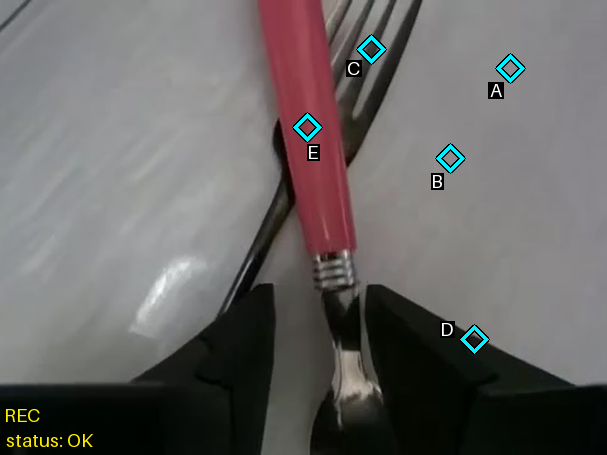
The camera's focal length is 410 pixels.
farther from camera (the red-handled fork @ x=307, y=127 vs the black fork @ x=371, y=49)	The black fork
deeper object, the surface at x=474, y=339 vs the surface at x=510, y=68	The surface at x=510, y=68
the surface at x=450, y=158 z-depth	0.133 m
